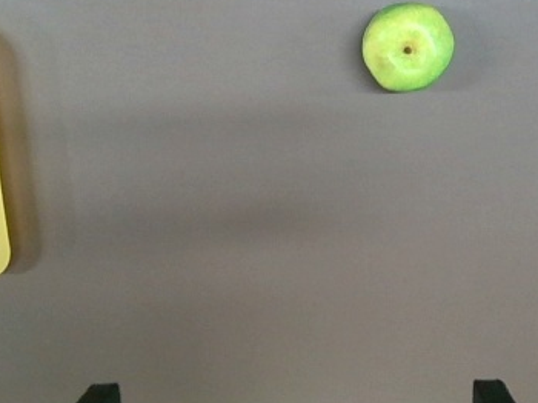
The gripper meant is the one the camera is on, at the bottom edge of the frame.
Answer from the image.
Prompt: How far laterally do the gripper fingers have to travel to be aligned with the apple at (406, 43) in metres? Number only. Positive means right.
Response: +0.074

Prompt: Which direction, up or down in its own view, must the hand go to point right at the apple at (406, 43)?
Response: up

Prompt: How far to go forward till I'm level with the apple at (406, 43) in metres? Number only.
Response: 0.365

